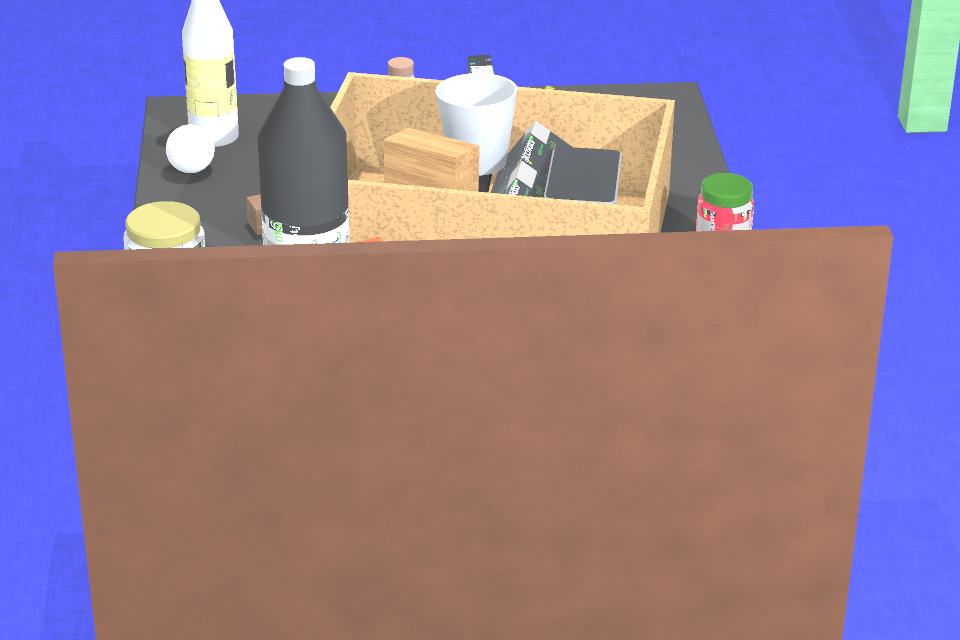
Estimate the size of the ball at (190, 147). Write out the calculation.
True size: about 5.5 cm
Edge pixels: (190, 125), (190, 172)
Size in pixels = 172 - 125 = 47 px
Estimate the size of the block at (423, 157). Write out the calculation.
True size: about 10.7 cm
Edge pixels: (384, 154), (478, 163)
Size in pixels = sqrt((478 - 384)^2 + (163 - 154)^2) = 94 px
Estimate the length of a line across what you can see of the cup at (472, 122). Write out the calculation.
True size: about 7.9 cm
Edge pixels: (441, 117), (511, 128)
Size in pixels = sqrt((511 - 441)^2 + (128 - 117)^2) = 71 px
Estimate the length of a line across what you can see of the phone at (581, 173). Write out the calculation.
True size: about 7.6 cm
Edge pixels: (549, 171), (618, 177)
Size in pixels = sqrt((618 - 549)^2 + (177 - 171)^2) = 69 px
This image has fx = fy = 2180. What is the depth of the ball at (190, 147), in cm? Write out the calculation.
Distance = focal length * true size / size in pixels = 2180 * 5.5 / 47 = 255.1 cm
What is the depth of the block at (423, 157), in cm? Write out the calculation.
Distance = focal length * true size / size in pixels = 2180 * 10.7 / 94 = 248.1 cm
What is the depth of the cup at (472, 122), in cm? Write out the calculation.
Distance = focal length * true size / size in pixels = 2180 * 7.9 / 71 = 242.6 cm
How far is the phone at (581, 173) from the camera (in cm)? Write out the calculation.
Distance = focal length * true size / size in pixels = 2180 * 7.6 / 69 = 240.1 cm
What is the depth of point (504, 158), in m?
2.458
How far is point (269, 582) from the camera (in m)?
2.037
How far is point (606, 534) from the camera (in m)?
2.037
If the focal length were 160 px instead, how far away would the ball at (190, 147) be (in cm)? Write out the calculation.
Distance = focal length * true size / size in pixels = 160 * 5.5 / 47 = 18.7 cm
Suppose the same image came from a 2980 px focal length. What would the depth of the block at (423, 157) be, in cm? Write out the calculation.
Distance = focal length * true size / size in pixels = 2980 * 10.7 / 94 = 339.2 cm
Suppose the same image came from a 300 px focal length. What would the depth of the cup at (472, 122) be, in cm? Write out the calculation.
Distance = focal length * true size / size in pixels = 300 * 7.9 / 71 = 33.4 cm
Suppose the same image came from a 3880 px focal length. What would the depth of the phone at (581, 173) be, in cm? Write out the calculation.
Distance = focal length * true size / size in pixels = 3880 * 7.6 / 69 = 427.4 cm
